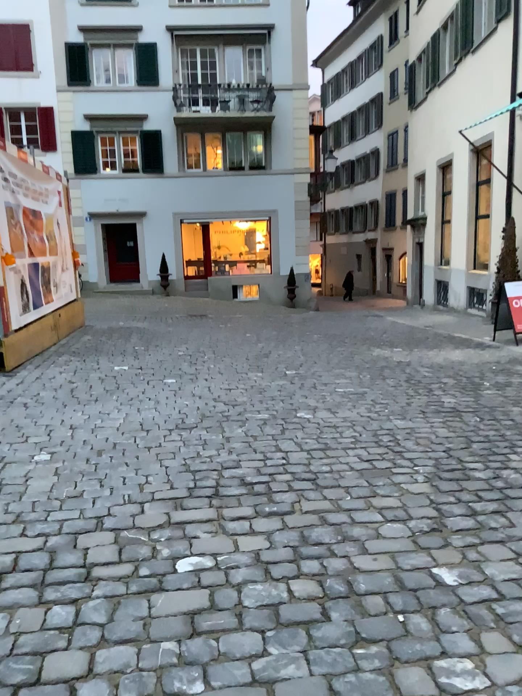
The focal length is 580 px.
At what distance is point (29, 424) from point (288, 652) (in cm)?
303

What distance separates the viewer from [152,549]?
2465mm

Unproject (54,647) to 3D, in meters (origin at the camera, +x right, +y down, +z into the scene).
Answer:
(-0.66, 0.99, 1.86)

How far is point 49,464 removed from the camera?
343 cm

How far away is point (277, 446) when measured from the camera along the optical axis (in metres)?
3.79

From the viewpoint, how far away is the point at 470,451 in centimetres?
369

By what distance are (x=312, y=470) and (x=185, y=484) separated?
75 centimetres

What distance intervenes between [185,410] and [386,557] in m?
2.47

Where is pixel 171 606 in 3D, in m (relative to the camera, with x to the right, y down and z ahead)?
(-0.32, 0.96, 2.07)

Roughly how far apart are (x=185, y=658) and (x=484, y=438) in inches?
110

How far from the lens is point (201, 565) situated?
234 centimetres

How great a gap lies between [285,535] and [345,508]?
0.42 metres

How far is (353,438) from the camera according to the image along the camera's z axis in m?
3.98

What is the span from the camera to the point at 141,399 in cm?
489

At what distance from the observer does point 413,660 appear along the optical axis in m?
1.81

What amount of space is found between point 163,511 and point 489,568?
1.49 m

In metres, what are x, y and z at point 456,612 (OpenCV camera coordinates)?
(0.70, 0.96, 2.05)

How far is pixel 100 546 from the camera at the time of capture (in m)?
2.48
